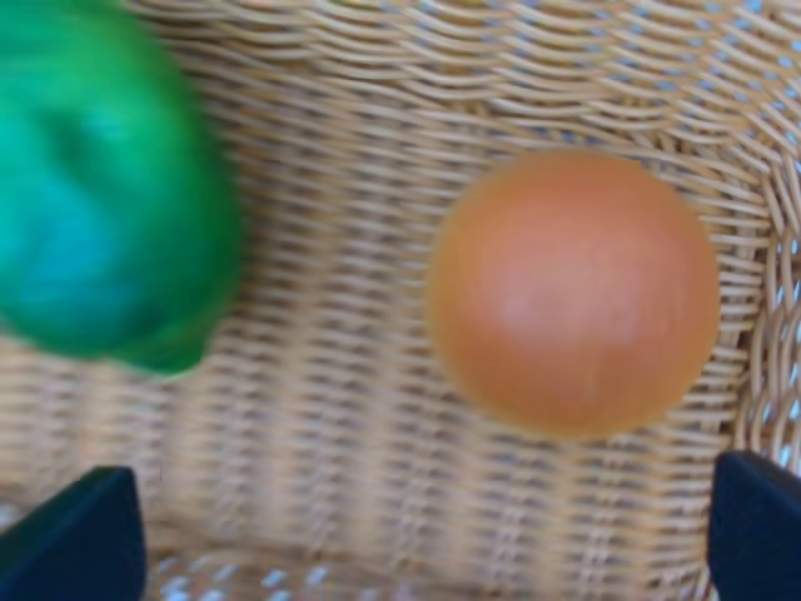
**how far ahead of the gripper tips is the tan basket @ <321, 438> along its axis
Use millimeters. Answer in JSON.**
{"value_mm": 77}

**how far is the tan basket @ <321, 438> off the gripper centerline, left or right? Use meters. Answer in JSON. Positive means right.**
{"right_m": -0.026}

